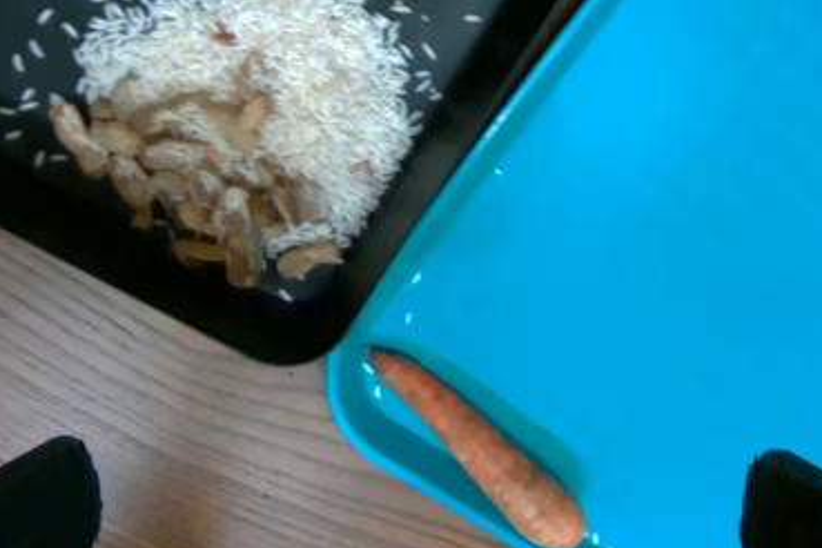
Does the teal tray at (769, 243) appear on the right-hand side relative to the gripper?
Yep

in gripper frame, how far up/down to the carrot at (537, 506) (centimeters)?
Down: 16.7 centimeters

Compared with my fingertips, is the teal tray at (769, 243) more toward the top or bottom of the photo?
Top

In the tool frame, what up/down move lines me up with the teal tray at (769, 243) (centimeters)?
Down: 7.4 centimeters

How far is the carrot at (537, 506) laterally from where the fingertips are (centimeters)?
Right: 4.8 centimeters

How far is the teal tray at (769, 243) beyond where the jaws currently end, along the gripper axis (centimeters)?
Approx. 20.6 centimeters

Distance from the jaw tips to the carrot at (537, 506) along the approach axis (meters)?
Approx. 0.148 meters

